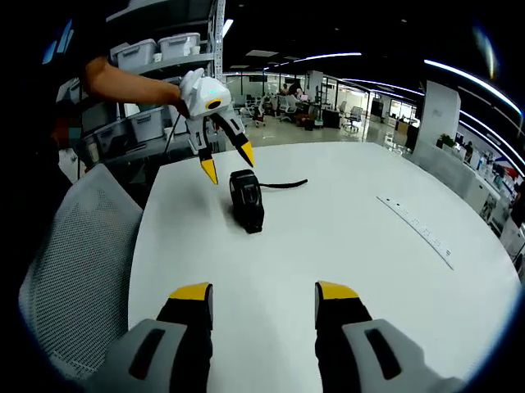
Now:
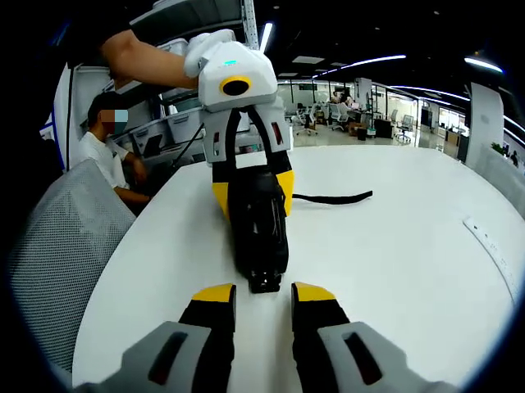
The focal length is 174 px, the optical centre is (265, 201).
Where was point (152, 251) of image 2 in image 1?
[174, 227]
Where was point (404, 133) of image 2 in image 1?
[352, 123]
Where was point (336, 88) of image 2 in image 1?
[287, 80]
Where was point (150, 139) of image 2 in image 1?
[113, 139]
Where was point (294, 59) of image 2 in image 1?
[247, 52]
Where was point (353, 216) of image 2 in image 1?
[296, 194]
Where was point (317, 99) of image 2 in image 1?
[266, 90]
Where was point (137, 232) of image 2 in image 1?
[152, 218]
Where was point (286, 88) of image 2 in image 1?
[236, 79]
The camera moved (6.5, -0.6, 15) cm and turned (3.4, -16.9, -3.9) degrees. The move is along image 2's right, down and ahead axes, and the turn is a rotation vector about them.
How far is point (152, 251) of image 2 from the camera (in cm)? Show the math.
Match in image 1: (174, 227)
Lens distortion: too large to triangulate
Estimated depth ~ 18.7 cm
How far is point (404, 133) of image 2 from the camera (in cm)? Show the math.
Match in image 1: (352, 123)
Lens distortion: too large to triangulate
Estimated depth ~ 362.9 cm
